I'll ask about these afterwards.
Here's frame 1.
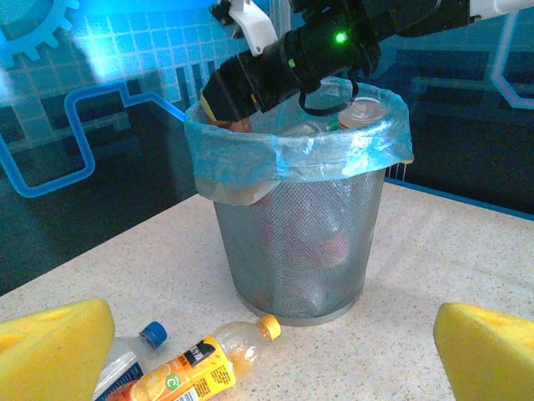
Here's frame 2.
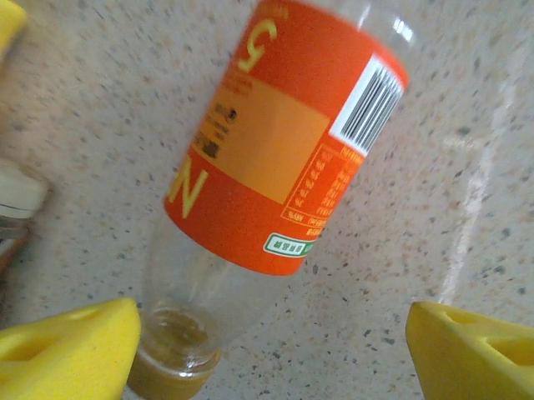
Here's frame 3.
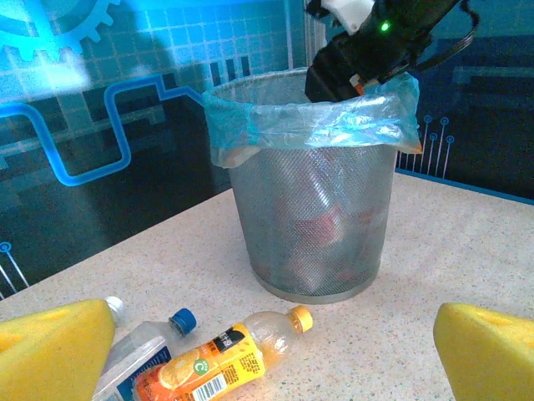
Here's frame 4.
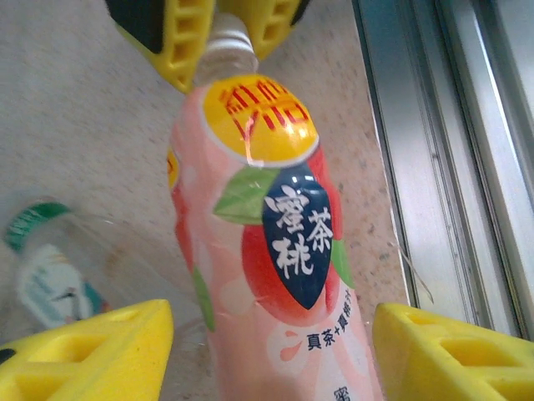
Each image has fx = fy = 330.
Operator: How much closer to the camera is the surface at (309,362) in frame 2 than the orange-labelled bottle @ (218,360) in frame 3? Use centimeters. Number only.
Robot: 18
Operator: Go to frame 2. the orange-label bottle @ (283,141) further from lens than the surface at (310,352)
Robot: no
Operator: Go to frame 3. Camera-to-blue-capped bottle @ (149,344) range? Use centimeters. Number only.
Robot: 37
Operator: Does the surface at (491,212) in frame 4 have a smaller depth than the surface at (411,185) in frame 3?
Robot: yes
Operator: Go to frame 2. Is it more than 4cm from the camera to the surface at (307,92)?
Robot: yes
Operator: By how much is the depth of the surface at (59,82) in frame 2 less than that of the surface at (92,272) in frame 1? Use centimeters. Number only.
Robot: 42
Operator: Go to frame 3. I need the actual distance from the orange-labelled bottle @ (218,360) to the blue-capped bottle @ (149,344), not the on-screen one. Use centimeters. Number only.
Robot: 9
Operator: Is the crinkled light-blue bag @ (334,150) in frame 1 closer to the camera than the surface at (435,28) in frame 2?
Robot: no
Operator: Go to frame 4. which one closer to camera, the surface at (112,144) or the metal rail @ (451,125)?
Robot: metal rail @ (451,125)
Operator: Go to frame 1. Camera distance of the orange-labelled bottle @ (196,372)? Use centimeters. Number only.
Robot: 35
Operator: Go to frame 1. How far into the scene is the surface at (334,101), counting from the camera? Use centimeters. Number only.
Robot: 48
